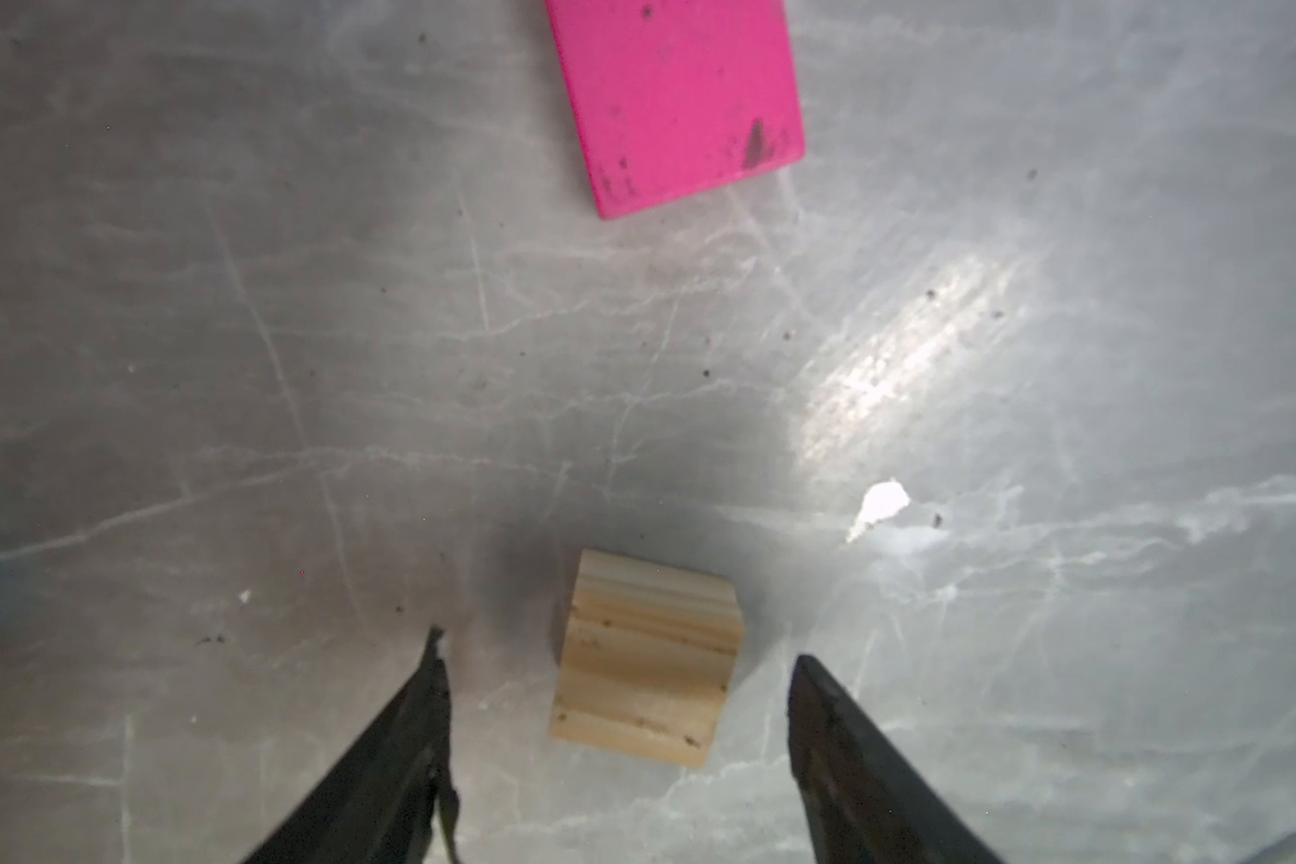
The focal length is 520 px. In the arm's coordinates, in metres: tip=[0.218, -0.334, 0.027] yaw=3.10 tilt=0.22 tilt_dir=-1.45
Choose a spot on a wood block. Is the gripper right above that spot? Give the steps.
Wood block: at (652, 643)
Spot straight below the gripper: (625, 686)
Gap right in the picture ≈ 0.006 m
Gap up in the picture ≈ 0.010 m
Picture right, in the arm's axes = (cos(yaw), sin(yaw)) = (cos(3.10), sin(3.10)) = (-0.999, 0.042)
Picture up, in the arm's axes = (-sin(yaw), cos(yaw)) = (-0.042, -0.999)
Move = gap right * picture right + gap up * picture up = 0.006 * (-0.999, 0.042) + 0.010 * (-0.042, -0.999) = (-0.006, -0.010) m
New position = tip + move = (0.218, -0.334) + (-0.006, -0.010) = (0.212, -0.344) m
Distance to move = sqrt((-0.006)^2 + (-0.010)^2) = 0.012 m
Lined up (within 0.02 m)? 0.012 < 0.02, so yes
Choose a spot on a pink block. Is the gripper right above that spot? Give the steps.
Pink block: at (663, 8)
Spot straight below the gripper: (625, 686)
Gap right in the picture ≈ 0.006 m
Gap up in the picture ≈ 0.100 m
Picture right, in the arm's axes = (cos(yaw), sin(yaw)) = (cos(3.10), sin(3.10)) = (-0.999, 0.042)
Picture up, in the arm's axes = (-sin(yaw), cos(yaw)) = (-0.042, -0.999)
Move = gap right * picture right + gap up * picture up = 0.006 * (-0.999, 0.042) + 0.100 * (-0.042, -0.999) = (-0.010, -0.100) m
New position = tip + move = (0.218, -0.334) + (-0.010, -0.100) = (0.208, -0.434) m
Distance to move = sqrt((-0.010)^2 + (-0.100)^2) = 0.100 m
Lined up (within 0.02 m)? 0.100 >= 0.02, so no
